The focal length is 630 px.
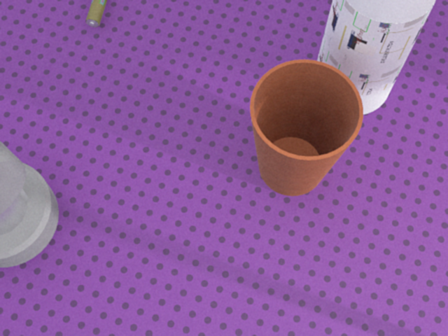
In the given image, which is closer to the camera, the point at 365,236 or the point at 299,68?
the point at 299,68

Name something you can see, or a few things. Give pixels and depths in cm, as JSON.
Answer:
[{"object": "cup", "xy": [302, 123], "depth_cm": 57.2}]

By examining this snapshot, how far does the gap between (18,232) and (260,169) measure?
0.705 feet

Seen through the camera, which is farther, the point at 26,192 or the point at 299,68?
the point at 26,192

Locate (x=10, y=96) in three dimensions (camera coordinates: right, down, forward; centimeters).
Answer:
(-20.8, -7.0, 61.5)

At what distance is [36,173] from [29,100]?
10.0cm

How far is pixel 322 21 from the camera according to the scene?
0.65 m

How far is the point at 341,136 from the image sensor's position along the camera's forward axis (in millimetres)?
526

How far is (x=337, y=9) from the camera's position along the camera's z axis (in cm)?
49.9

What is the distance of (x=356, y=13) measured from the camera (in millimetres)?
476

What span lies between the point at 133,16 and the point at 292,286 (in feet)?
1.05

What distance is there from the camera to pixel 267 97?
0.52 metres

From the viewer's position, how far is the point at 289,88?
52.6cm

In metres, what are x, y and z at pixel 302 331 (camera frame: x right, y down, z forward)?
(0.066, 0.138, 0.530)

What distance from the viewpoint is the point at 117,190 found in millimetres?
578

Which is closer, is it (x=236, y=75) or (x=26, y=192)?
(x=26, y=192)

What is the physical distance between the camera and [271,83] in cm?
50.6

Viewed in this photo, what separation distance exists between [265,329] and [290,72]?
21.5 cm
